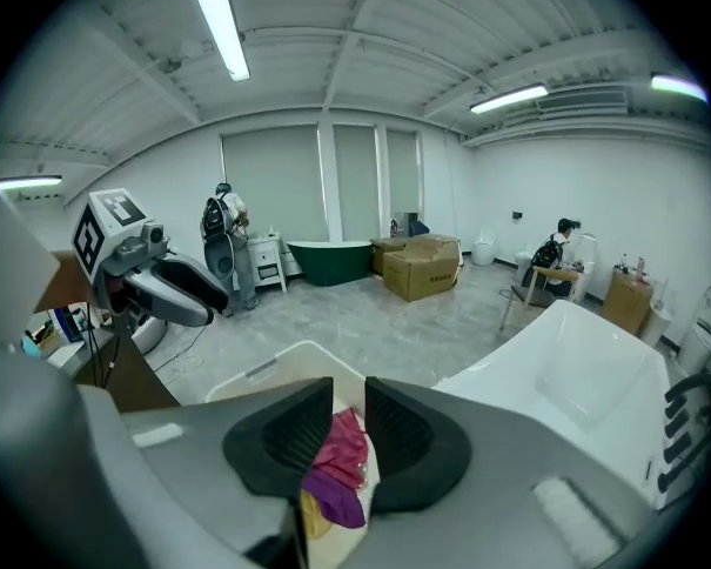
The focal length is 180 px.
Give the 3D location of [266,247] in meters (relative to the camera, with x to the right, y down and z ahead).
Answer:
(-1.260, -0.533, 2.334)

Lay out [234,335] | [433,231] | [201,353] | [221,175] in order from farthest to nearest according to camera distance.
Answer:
[433,231], [221,175], [234,335], [201,353]

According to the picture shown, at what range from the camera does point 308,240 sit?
311.9cm

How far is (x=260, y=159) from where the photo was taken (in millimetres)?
2393

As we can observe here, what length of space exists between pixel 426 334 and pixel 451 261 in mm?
1133

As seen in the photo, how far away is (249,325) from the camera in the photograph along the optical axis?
177.2 cm

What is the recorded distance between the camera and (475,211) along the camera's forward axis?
384.0 centimetres

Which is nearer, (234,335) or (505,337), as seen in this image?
(505,337)

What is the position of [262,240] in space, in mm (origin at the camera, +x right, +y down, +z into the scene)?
(-1298, -629, 2292)

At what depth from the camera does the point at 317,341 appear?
1.501 metres

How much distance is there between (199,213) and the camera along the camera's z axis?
7.343ft

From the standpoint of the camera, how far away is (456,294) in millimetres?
2195

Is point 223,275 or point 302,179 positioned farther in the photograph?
point 302,179

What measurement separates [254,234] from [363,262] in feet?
6.228

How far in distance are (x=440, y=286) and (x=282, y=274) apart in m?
2.209

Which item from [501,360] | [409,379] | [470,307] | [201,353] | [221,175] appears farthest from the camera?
[221,175]

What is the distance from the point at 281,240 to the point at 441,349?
2.851 meters

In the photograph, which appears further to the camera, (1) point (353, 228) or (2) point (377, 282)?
(1) point (353, 228)

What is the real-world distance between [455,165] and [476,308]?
3.395 metres

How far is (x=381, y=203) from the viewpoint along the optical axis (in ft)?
10.606

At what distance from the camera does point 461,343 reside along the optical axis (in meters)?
1.354

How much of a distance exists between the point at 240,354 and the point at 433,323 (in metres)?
1.816

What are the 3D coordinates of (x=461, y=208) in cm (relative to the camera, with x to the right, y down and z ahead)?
(248.0, -177.7, 370.4)
